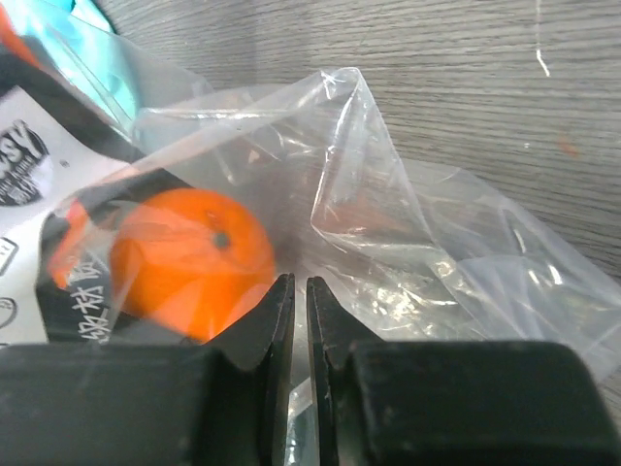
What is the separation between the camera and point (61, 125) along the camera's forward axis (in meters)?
0.17

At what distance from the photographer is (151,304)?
149mm

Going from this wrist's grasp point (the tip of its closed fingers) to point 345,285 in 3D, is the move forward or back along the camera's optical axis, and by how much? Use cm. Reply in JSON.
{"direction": "forward", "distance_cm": 2.8}

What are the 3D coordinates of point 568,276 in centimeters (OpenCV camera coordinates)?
(7.6, 1.1, 10.9)

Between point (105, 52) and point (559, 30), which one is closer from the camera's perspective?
point (559, 30)

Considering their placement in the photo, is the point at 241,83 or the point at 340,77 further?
the point at 241,83

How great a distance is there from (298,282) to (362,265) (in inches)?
1.67

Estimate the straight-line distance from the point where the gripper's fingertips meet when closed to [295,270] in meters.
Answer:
0.05

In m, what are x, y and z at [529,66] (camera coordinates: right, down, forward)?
(0.063, -0.048, 0.106)

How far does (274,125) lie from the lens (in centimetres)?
18.9

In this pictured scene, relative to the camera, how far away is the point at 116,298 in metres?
0.14

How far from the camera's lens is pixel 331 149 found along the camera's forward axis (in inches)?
6.59

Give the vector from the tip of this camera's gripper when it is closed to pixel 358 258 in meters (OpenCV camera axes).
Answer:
(0.026, -0.008, 0.018)

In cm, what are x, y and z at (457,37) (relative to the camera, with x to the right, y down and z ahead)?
(4.8, -6.3, 11.9)

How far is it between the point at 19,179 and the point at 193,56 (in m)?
0.13

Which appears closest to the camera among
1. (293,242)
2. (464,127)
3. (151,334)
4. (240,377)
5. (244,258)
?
(240,377)

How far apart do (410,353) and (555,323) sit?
0.10 m

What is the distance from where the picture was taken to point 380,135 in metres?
0.15

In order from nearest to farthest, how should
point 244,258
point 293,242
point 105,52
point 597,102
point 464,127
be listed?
point 597,102 → point 464,127 → point 244,258 → point 293,242 → point 105,52

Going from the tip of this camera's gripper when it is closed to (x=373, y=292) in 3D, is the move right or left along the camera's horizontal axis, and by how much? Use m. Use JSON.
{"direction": "right", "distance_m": 0.032}

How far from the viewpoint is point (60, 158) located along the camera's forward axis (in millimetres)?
166

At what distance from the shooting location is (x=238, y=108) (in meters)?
0.21

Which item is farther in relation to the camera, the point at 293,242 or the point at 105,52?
the point at 105,52

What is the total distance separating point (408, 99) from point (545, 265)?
7.1 cm

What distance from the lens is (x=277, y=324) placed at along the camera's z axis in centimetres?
9.5

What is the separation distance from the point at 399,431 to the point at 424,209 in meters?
0.12
